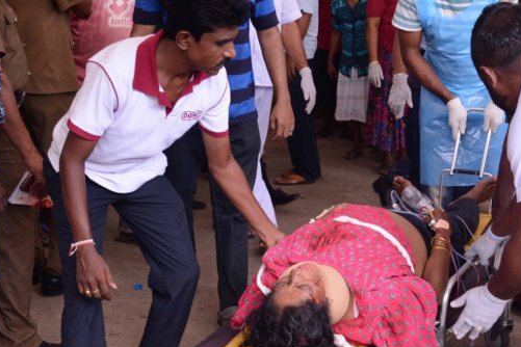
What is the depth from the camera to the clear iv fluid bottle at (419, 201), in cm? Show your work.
Edge pixels: (403, 189), (431, 213)
True size parallel to the image plane ≈ 14.3 cm
Apparent size = √((431 − 403)² + (213 − 189)²) = 37 px
Focal length ≈ 850 px
Depth = focal length × true size ÷ apparent size = 850 × 14.3 ÷ 37 = 328.5 cm
